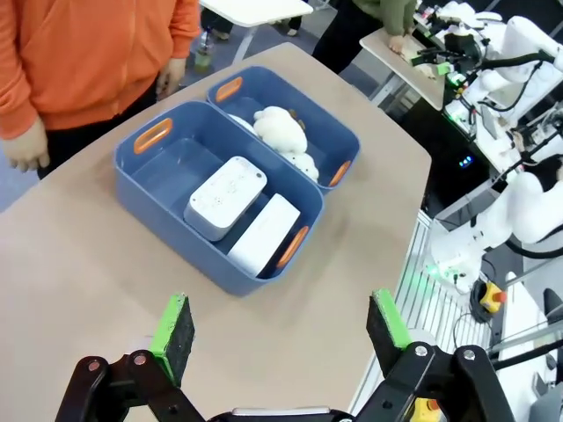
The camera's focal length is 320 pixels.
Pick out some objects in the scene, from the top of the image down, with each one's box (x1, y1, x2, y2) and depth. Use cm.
- blue storage bin: [208, 67, 360, 193]; 67.4 cm
- blue storage bin: [114, 102, 324, 295]; 49.5 cm
- white plush toy: [253, 107, 307, 154]; 57.3 cm
- white plush toy: [281, 153, 319, 182]; 57.8 cm
- white power strip box: [184, 156, 267, 242]; 44.1 cm
- white power strip box: [228, 193, 300, 277]; 41.6 cm

